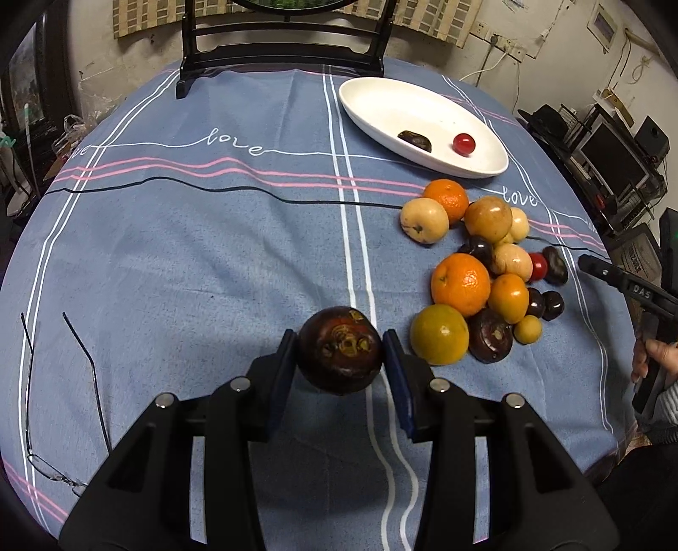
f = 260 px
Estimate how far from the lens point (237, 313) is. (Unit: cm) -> 15.7 cm or so.
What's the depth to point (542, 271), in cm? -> 20.8 cm, roughly.
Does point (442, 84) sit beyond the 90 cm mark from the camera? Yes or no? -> no
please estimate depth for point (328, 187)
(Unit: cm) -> It's roughly 22.9 cm from the lens.
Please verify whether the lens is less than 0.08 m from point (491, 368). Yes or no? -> no
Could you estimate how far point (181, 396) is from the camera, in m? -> 0.120 m.
